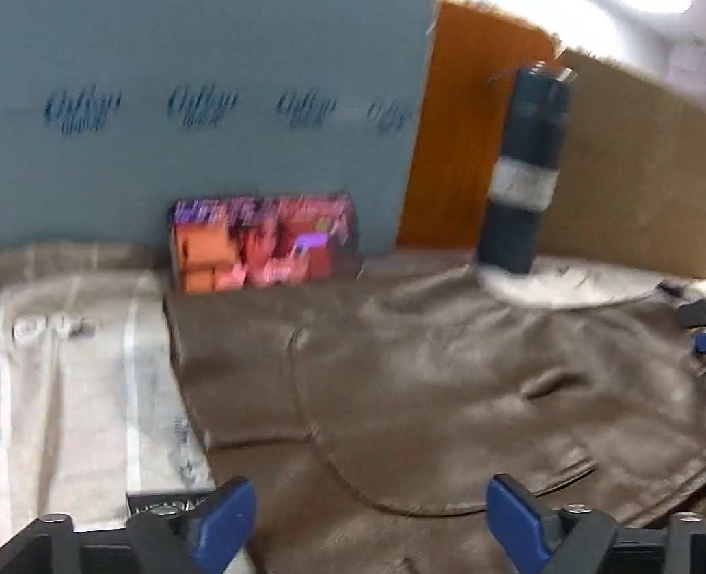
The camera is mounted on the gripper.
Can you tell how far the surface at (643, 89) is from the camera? The camera is 55.7 centimeters from the surface at (643, 89).
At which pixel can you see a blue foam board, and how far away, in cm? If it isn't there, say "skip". (132, 96), 30.3 centimeters
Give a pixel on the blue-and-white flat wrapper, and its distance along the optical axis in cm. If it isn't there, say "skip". skip
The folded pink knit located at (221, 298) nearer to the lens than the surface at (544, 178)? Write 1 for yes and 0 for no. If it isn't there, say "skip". skip
